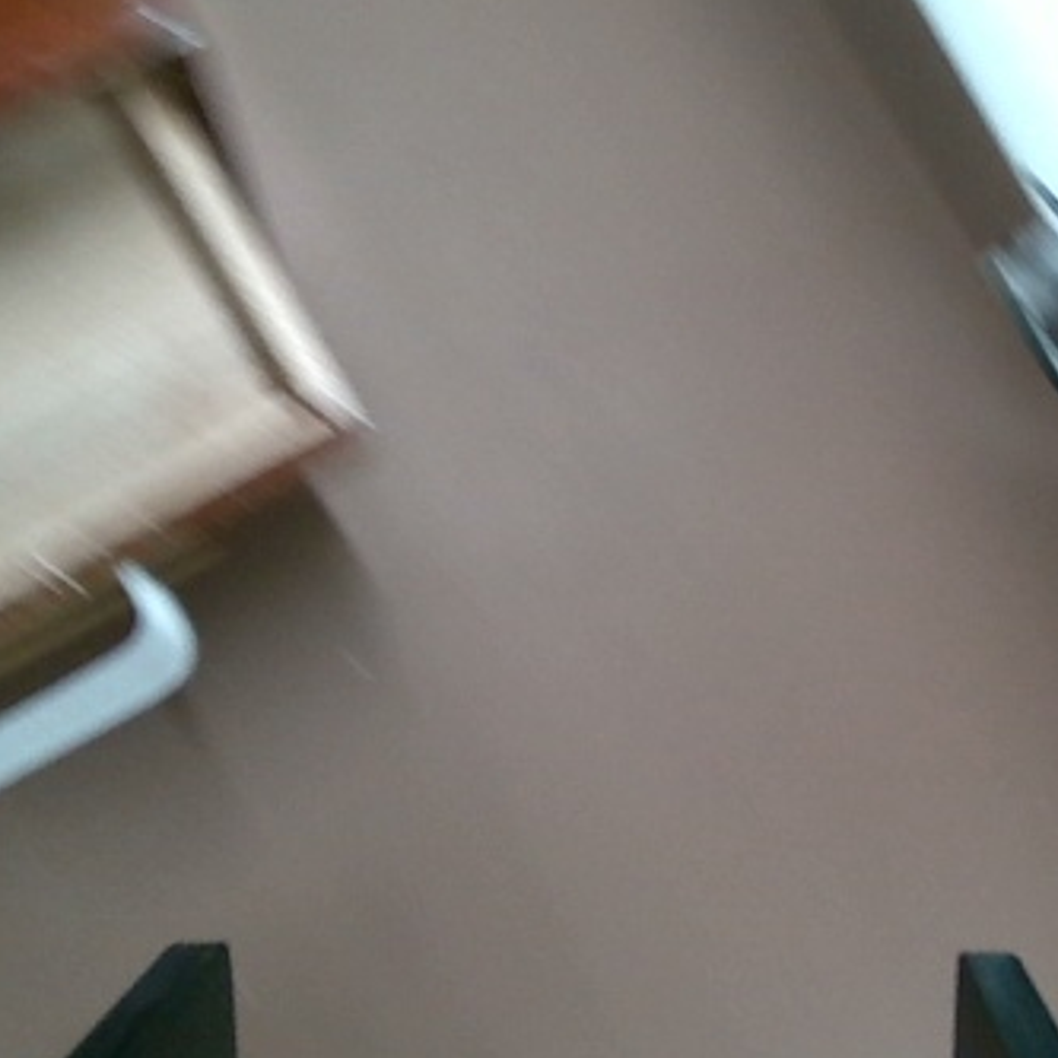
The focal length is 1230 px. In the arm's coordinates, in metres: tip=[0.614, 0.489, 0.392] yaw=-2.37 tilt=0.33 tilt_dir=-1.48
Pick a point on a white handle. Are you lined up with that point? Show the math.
White handle: pixel (131, 675)
Spot straight below the gripper: (469, 791)
Gap right in the image ≈ -0.112 m
Gap up in the image ≈ 0.049 m
Image right, in the arm's axes = (cos(yaw), sin(yaw)) = (cos(-2.37), sin(-2.37)) = (-0.717, -0.697)
Image up, in the arm's axes = (-sin(yaw), cos(yaw)) = (0.697, -0.717)
Move = gap right × image right + gap up × image up = -0.112 × (-0.717, -0.697) + 0.049 × (0.697, -0.717) = (0.114, 0.043) m
Target = tip + move = (0.614, 0.489) + (0.114, 0.043) = (0.728, 0.532) m
Distance to move = √(0.114² + 0.043²) = 0.122 m
Lined up (within 0.02 m)? 0.122 ≥ 0.02, so no
